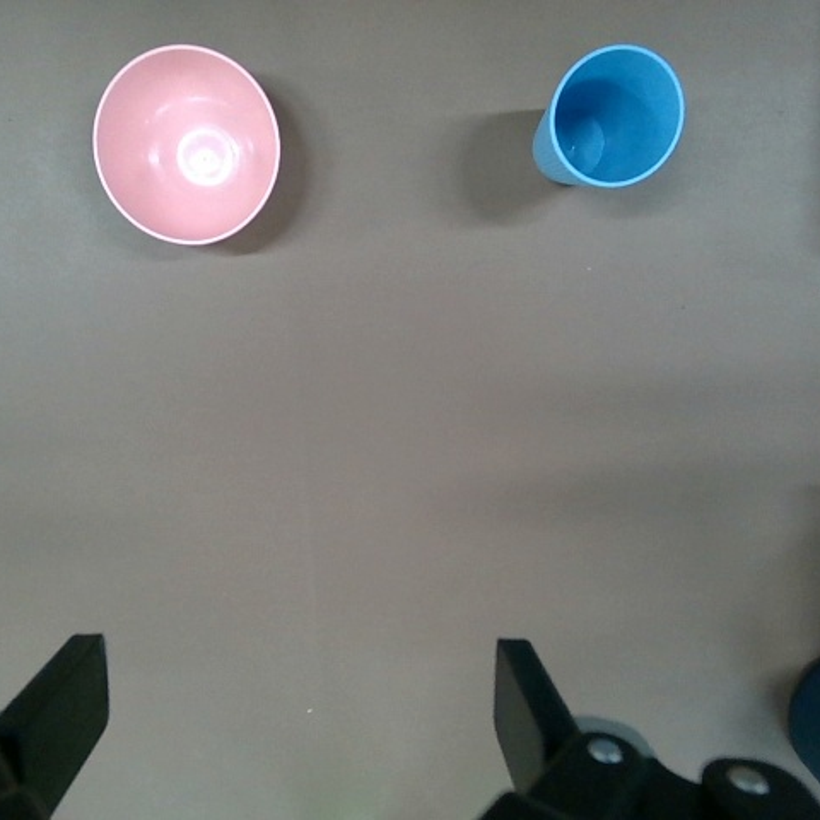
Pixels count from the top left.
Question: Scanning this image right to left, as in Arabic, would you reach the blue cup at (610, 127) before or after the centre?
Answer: before

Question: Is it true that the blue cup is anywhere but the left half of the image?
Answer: yes

